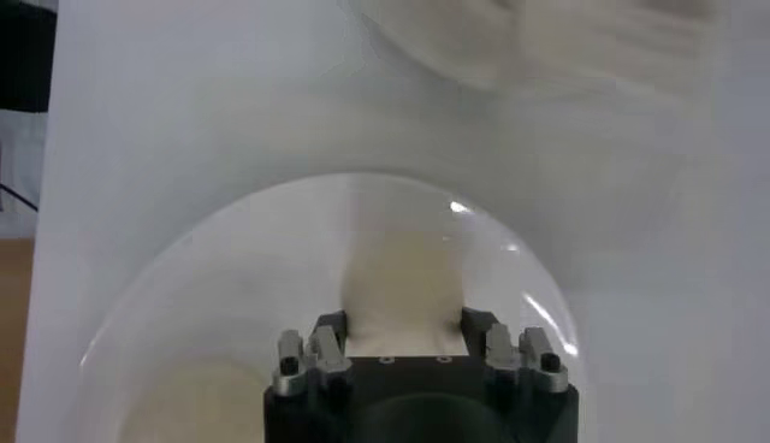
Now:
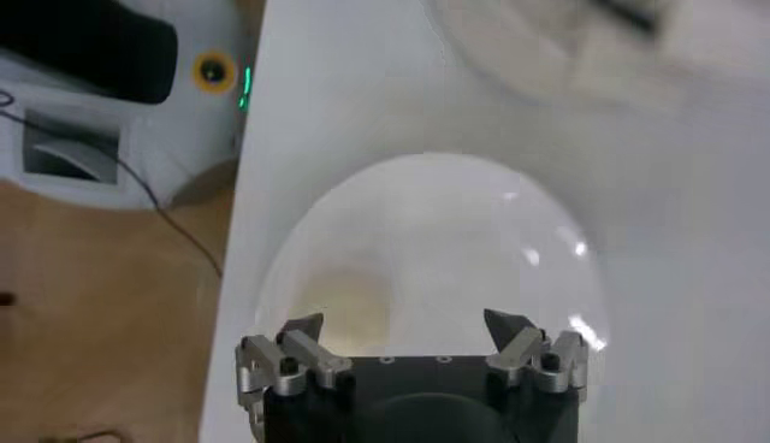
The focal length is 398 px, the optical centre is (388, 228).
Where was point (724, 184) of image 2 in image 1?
[721, 188]
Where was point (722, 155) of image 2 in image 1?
[717, 151]
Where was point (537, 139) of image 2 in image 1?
[480, 143]
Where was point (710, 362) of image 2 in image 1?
[715, 414]
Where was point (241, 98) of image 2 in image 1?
hidden
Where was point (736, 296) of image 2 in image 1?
[742, 327]
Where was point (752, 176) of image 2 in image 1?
[753, 175]
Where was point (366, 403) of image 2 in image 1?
on the gripper
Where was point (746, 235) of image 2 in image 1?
[749, 249]
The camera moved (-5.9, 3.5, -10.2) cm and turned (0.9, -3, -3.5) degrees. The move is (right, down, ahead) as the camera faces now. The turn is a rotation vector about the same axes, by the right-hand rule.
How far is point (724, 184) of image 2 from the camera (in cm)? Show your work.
Same point in image 1: (721, 188)
Lens distortion: small
Without the rotation = (721, 188) rotated by (-0.9, 3, 3.5) degrees = (759, 215)
Shift in x = 759 - 724 = 35 px
Pixels from centre = 759 - 388 = 371 px
Depth = (focal length × move right - pixels from centre × move ahead) / shift = (398 × (-5.9) - 371 × (-10.2)) / 35 = (-2348.2 - (-3784.2)) / 35 = 1436 / 35 = 41.0 cm
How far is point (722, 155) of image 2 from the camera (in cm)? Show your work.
Same point in image 1: (717, 151)
Lens distortion: small
Without the rotation = (717, 151) rotated by (-0.9, 3, 3.5) degrees = (757, 176)
Shift in x = 757 - 722 = 35 px
Pixels from centre = 757 - 388 = 369 px
Depth = (focal length × move right - pixels from centre × move ahead) / shift = (398 × (-5.9) - 369 × (-10.2)) / 35 = (-2348.2 - (-3763.8)) / 35 = 1415.6 / 35 = 40.4 cm
